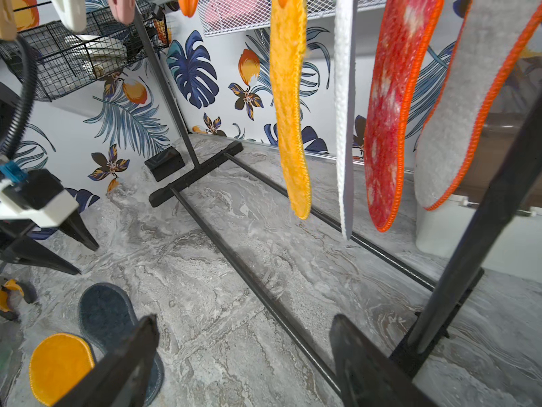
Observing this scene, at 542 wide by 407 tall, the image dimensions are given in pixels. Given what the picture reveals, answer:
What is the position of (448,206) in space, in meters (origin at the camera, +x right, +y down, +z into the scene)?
(0.219, 0.003, 0.313)

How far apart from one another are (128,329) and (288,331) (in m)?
0.270

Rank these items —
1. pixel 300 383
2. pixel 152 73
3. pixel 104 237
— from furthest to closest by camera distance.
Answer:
1. pixel 152 73
2. pixel 104 237
3. pixel 300 383

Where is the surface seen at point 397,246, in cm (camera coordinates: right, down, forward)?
(21.1, 6.8, 41.5)

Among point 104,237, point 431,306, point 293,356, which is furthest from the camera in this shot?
point 104,237

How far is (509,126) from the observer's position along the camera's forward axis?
0.249 meters

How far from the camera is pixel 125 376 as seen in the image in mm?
65

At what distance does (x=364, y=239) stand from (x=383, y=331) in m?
0.133

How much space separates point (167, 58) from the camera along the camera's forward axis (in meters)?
0.723

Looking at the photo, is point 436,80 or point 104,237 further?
point 104,237

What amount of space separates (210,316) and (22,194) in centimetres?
28.8

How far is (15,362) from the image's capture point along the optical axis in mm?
349

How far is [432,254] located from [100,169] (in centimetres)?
88.5

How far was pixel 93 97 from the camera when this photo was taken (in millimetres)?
620

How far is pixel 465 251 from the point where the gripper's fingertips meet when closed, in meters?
0.163

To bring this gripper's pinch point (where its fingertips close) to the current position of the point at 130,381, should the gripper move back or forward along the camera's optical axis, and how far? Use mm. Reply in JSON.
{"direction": "back", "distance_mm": 27}

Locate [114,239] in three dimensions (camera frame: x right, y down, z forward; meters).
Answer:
(-0.388, 0.082, 0.521)

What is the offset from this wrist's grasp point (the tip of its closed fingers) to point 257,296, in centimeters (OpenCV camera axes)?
(-1.3, 9.0, 27.2)

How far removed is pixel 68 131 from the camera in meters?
0.588

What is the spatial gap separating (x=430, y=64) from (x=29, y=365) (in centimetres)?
84.1

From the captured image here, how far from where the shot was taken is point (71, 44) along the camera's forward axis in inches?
18.84

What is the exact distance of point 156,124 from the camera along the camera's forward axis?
0.811m

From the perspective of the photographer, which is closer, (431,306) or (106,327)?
(431,306)

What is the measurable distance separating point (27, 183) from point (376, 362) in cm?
29.9

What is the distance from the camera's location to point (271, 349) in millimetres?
328

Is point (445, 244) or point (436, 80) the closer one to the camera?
point (445, 244)

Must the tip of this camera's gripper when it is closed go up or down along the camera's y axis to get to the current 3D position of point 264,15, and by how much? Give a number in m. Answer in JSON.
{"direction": "up", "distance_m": 0.341}
